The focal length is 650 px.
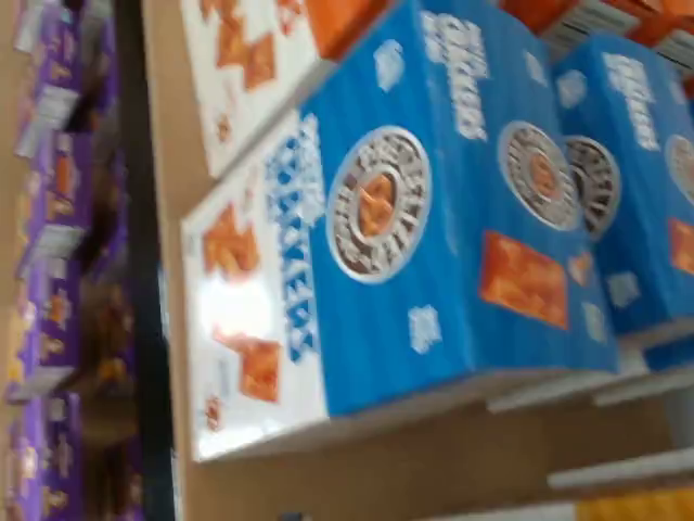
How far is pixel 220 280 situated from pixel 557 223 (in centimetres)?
17.9

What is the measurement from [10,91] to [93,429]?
1.848ft

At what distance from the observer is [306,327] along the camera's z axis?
264mm

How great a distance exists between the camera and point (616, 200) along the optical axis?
0.288 m

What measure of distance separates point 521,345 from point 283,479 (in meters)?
0.219

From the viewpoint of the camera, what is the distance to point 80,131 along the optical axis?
105.0 cm

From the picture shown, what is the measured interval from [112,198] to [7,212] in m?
0.196

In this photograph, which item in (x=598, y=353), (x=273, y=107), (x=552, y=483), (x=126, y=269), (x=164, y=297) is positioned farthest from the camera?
(x=126, y=269)

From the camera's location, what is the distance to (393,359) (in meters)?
0.218

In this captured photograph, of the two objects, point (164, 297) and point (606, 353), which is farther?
point (164, 297)

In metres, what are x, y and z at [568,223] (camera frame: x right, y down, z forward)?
(0.075, -0.017, 0.231)

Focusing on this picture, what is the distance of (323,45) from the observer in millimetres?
313

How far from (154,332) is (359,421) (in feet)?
0.565

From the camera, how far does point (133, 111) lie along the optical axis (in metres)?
0.453

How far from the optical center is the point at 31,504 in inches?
28.16

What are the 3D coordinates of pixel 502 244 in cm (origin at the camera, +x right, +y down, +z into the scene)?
(4.7, -0.9, 20.8)

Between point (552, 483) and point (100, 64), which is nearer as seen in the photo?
point (552, 483)

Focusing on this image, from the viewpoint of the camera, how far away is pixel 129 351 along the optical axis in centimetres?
85.5

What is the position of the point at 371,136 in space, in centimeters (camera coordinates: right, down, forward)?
(0.6, -5.1, 24.6)

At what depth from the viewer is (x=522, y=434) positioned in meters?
0.495

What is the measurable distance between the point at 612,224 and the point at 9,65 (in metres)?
1.096

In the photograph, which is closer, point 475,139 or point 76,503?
point 475,139

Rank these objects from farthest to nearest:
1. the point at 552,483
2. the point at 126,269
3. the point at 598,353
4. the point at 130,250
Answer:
1. the point at 126,269
2. the point at 552,483
3. the point at 130,250
4. the point at 598,353
